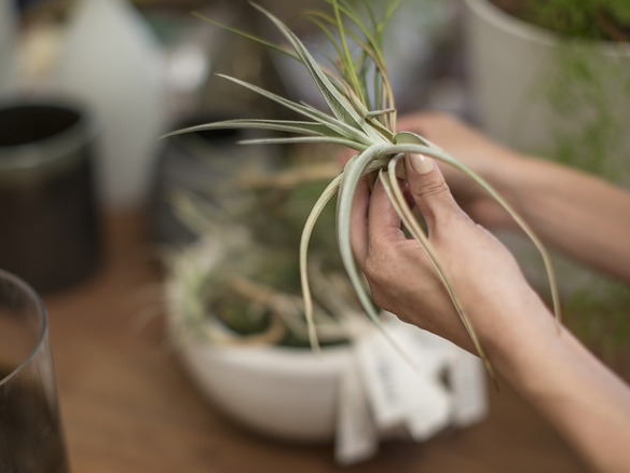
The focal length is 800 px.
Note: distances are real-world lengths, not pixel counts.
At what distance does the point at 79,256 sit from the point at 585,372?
0.50 m

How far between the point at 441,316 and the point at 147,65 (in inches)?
22.3

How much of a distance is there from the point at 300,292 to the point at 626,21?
30cm

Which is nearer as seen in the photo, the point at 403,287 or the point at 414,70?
the point at 403,287

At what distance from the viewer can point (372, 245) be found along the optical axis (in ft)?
0.95

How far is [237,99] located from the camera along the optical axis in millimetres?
807

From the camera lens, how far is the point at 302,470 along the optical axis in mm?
539

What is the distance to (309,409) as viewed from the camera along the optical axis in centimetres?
52

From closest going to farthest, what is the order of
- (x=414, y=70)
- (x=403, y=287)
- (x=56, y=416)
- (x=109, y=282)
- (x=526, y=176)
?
(x=403, y=287)
(x=56, y=416)
(x=526, y=176)
(x=109, y=282)
(x=414, y=70)

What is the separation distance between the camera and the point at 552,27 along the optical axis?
60 cm

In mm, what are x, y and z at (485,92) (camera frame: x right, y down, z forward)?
(140, -118, 661)

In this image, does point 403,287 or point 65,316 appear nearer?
point 403,287

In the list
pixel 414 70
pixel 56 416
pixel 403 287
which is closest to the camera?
pixel 403 287

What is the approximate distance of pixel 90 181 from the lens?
68 centimetres

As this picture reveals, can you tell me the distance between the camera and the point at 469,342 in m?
0.29

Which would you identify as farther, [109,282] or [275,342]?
[109,282]

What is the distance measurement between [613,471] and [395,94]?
0.66m

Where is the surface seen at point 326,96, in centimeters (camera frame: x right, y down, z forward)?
(0, -5, 30)

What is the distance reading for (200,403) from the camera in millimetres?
591

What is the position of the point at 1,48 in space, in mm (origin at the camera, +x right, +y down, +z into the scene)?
(-292, -176, 739)

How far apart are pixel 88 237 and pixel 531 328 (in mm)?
494

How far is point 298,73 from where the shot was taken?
94 cm

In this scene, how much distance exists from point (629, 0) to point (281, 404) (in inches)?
13.8
